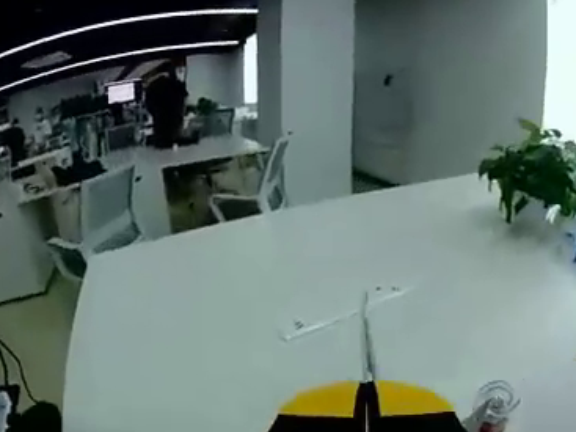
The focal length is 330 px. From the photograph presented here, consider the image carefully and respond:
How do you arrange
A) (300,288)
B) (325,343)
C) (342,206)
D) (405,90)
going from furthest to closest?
(405,90), (342,206), (300,288), (325,343)

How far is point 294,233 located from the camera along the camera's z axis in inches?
39.47

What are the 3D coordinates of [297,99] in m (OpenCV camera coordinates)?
(0.058, -1.065, 2.932)

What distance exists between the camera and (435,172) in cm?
303.9

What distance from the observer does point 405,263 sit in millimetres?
780

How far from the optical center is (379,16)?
3.25m

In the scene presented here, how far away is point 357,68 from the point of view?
12.513 feet

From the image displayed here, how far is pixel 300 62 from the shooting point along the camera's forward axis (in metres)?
2.82

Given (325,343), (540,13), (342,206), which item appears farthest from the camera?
(540,13)

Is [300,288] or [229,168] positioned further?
[229,168]

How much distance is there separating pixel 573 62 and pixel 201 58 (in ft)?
18.05

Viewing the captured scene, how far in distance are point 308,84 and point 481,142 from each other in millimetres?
1649

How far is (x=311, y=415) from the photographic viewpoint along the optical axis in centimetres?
8.1

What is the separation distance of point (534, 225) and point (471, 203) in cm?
28.3

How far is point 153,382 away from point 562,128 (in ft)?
8.99

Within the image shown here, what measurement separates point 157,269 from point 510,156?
43.55 inches

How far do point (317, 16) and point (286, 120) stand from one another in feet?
3.45

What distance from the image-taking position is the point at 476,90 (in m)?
2.39

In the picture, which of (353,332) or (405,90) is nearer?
(353,332)

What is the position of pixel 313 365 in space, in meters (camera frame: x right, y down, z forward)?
(0.034, 0.244, 0.507)

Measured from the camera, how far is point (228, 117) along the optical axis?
12.312 ft

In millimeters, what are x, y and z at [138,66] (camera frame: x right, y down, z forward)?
(-2728, -2571, 5007)

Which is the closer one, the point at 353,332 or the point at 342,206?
the point at 353,332
